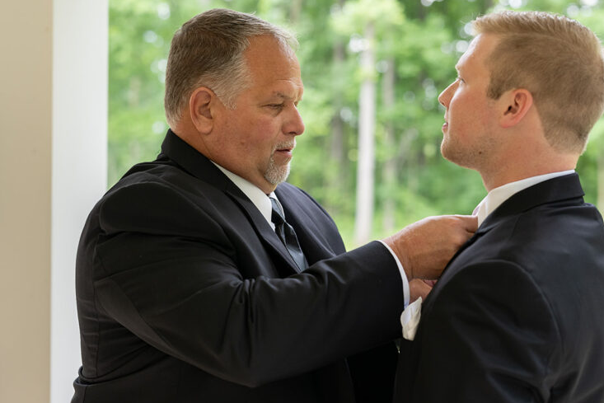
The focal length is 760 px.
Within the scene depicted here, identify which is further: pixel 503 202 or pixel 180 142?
pixel 180 142

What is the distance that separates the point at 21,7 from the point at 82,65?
8.6 inches

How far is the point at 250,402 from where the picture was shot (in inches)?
60.9

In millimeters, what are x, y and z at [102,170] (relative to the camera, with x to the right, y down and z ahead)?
(-588, -92, 2228)

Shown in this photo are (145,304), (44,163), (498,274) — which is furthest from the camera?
(44,163)

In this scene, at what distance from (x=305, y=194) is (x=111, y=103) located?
6178 millimetres

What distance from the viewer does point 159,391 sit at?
1574 mm

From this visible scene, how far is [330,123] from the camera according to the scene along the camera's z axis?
8064 millimetres

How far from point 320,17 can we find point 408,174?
6.46ft

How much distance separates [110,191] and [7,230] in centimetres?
67

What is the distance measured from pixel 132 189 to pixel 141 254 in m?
0.15

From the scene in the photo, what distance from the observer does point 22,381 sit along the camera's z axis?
2147 mm

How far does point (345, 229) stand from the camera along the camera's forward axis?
7773mm

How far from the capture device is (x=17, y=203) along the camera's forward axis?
210cm

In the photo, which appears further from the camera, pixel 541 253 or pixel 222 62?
pixel 222 62

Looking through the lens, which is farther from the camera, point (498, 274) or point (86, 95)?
point (86, 95)

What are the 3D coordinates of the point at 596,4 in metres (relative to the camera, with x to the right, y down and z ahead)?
(2.53, -1.69, 6.52)

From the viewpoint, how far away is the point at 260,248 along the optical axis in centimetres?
164

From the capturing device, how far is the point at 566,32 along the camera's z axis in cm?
131

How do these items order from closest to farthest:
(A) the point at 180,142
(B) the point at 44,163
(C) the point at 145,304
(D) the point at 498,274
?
1. (D) the point at 498,274
2. (C) the point at 145,304
3. (A) the point at 180,142
4. (B) the point at 44,163

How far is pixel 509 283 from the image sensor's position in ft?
3.98

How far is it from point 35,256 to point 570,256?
4.72ft

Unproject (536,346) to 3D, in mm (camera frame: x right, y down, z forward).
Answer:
(368, 228, 1193)
